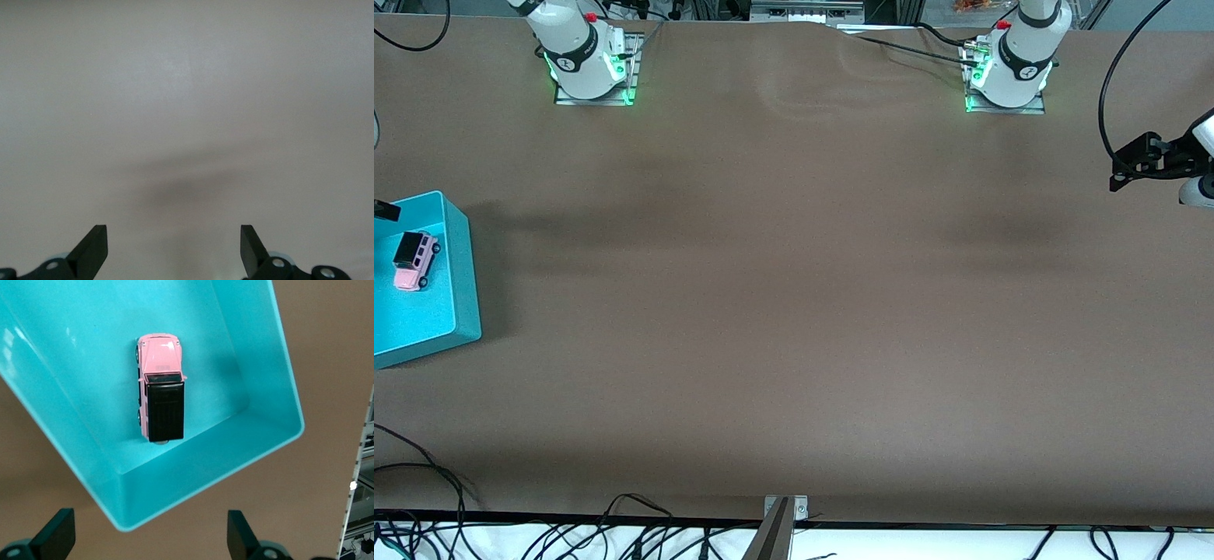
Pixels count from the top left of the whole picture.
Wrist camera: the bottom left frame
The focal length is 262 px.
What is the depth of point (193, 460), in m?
0.328
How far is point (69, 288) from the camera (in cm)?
27.4
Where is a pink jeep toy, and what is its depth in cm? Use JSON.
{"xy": [160, 386], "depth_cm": 28.3}
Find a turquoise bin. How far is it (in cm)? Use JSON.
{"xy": [250, 360], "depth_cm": 31.6}
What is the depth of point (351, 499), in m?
0.515
